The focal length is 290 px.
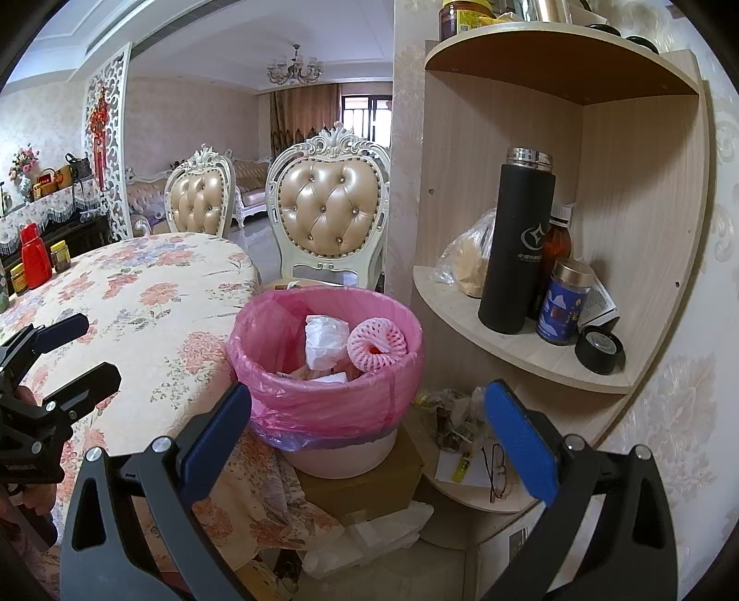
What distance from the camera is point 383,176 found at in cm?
95.0

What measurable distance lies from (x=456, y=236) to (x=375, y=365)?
0.257m

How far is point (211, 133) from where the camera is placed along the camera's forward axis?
139.24 inches

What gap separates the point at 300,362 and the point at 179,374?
207mm

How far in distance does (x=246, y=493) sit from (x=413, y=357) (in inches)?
11.90

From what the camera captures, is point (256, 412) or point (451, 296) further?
point (451, 296)

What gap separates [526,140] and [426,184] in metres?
0.193

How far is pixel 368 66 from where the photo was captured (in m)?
3.418

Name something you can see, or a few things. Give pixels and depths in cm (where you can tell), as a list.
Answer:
- white wad [326, 340]: 39.0 cm
- pink foam fruit net [377, 345]
- pink-lined trash bin [326, 370]
- corner shelf [522, 352]: 28.9 cm
- floral-clothed table [153, 296]: 44.1 cm
- cardboard box [370, 486]: 37.4 cm

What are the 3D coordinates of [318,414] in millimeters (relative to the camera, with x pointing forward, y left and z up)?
(270, 51, -111)

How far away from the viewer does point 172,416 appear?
222mm

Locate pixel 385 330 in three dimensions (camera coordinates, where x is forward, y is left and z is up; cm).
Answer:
(38.4, -2.2, -3.5)

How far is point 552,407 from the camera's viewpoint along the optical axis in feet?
1.346

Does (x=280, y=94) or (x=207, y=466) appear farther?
(x=280, y=94)

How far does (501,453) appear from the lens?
51.5 centimetres

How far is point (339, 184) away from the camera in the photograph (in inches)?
38.76

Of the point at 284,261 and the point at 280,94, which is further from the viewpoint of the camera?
the point at 280,94

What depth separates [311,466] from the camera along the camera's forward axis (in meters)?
0.352
